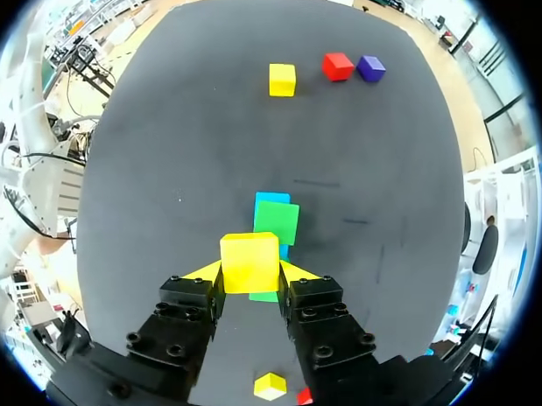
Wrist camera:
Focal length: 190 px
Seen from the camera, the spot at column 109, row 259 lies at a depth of 18.1 centimetres.
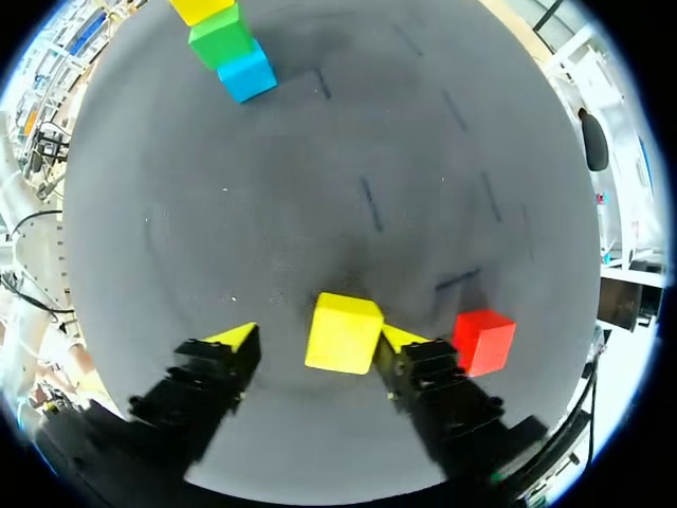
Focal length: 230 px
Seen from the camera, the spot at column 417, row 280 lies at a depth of 12.0 centimetres.
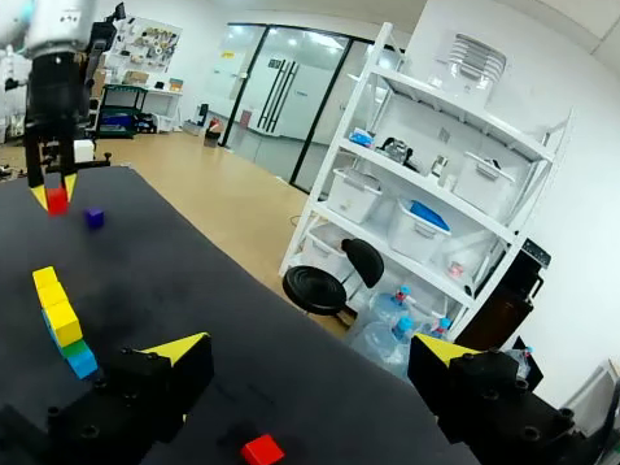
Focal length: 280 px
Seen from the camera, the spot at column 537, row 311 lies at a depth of 135.7 centimetres.
